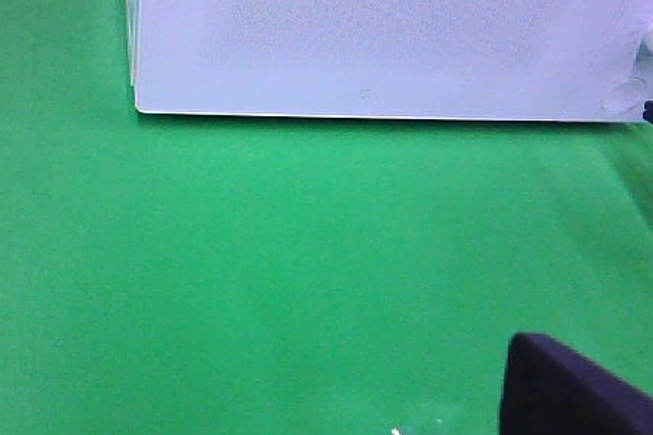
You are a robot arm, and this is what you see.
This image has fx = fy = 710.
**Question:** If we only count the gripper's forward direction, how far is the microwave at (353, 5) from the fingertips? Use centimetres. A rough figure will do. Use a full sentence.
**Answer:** The remaining forward travel before the fingers are even with the microwave at (353, 5) is 36 centimetres.

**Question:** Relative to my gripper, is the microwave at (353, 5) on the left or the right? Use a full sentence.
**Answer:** With the gripper as reference, the microwave at (353, 5) sits to the right.

